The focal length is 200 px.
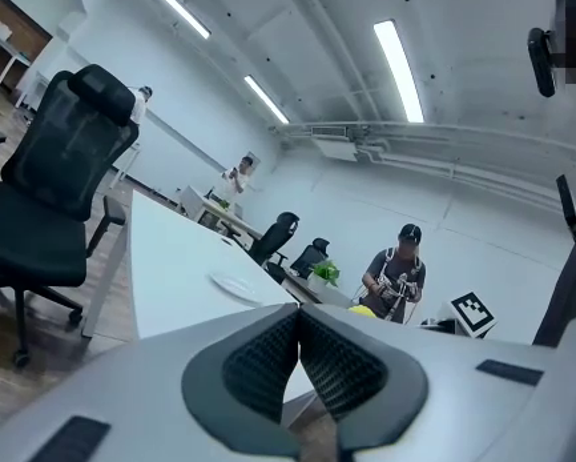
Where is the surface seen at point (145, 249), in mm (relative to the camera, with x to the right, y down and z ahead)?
(-326, 50, 414)

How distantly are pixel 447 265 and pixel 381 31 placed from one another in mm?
2771

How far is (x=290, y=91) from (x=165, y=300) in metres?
4.38

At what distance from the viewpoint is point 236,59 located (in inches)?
121.68

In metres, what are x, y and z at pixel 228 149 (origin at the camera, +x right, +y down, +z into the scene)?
(-1.441, -1.898, 4.415)

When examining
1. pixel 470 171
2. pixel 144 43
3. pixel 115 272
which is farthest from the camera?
pixel 144 43

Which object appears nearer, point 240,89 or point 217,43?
point 217,43

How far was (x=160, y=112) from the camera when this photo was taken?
127.78 inches

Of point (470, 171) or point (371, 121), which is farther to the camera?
point (371, 121)

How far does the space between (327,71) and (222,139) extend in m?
2.77

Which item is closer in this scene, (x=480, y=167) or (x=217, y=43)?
(x=480, y=167)

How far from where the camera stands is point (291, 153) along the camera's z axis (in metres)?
5.08

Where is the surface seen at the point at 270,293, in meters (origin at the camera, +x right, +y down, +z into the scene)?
(-0.060, 0.218, 0.695)

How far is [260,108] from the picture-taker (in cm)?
422.4

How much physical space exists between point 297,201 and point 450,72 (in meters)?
3.48

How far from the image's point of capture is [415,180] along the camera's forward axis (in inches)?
113.22

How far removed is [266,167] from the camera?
16.993 feet

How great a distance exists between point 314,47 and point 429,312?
4.04 meters

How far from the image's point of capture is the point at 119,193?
2.54 metres

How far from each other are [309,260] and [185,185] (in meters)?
3.19

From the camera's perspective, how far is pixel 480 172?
1.74 meters

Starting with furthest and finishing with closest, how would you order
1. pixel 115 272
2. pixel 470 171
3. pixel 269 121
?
pixel 269 121 > pixel 470 171 > pixel 115 272

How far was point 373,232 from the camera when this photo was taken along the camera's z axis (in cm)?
302.5
